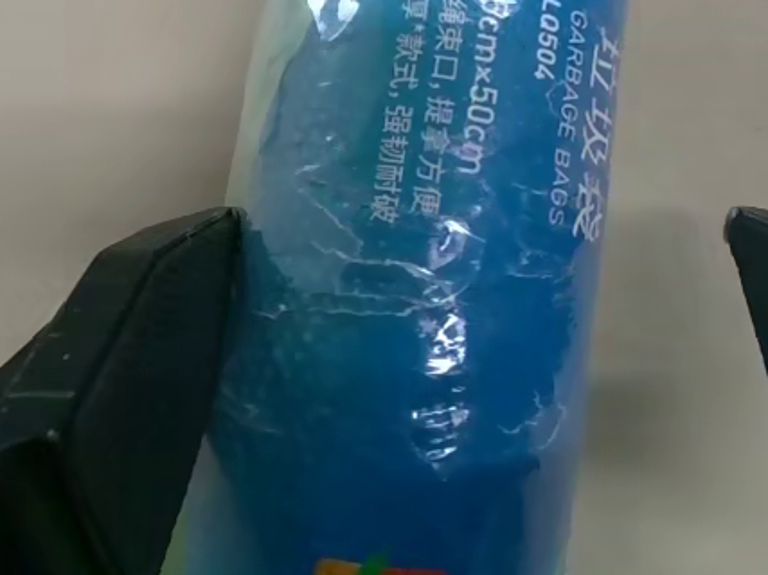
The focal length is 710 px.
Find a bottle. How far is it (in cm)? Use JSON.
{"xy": [446, 211], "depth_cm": 8.0}
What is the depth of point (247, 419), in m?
0.08
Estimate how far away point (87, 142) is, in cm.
12.8
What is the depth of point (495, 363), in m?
0.08
